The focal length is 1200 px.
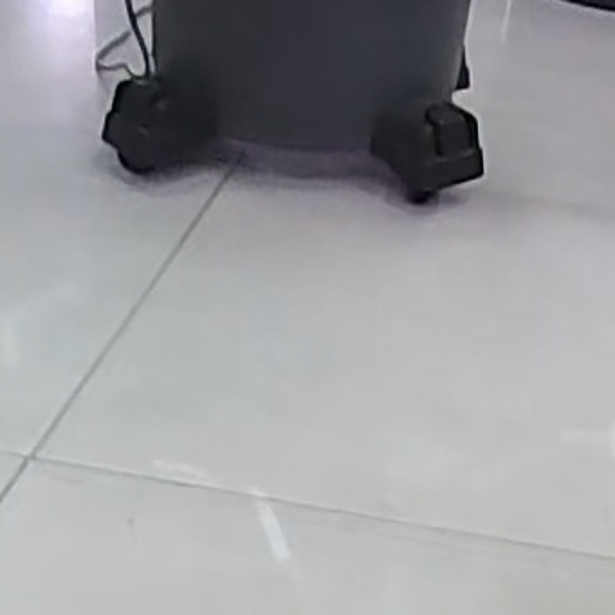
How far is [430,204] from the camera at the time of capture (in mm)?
1273

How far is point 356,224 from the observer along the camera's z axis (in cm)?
123.8

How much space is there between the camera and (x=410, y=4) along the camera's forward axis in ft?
4.203

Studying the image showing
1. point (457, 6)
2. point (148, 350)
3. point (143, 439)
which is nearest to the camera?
point (143, 439)

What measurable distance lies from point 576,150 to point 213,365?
2.503 feet

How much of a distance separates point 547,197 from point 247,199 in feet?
1.120

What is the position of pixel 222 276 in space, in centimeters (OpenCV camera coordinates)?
(-7.7, -2.8, 110.3)

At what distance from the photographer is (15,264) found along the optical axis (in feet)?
3.766

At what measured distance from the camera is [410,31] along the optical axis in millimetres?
1326

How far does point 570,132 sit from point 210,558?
104.8cm

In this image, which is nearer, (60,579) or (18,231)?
(60,579)

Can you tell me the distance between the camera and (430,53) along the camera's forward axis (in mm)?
1374

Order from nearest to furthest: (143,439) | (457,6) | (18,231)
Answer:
(143,439) → (18,231) → (457,6)

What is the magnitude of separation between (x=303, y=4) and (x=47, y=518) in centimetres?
67.7

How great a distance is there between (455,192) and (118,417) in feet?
1.721

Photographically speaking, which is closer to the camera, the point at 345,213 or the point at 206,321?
the point at 206,321

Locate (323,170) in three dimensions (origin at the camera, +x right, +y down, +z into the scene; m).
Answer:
(0.018, -0.150, 1.318)

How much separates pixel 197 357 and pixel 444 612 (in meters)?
0.336

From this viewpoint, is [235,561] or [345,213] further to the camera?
[345,213]

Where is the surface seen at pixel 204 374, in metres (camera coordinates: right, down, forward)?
(-0.084, 0.055, 0.989)

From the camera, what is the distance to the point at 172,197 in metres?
1.262

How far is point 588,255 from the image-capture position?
1.226 m

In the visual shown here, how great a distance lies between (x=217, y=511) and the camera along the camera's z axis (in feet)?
2.696
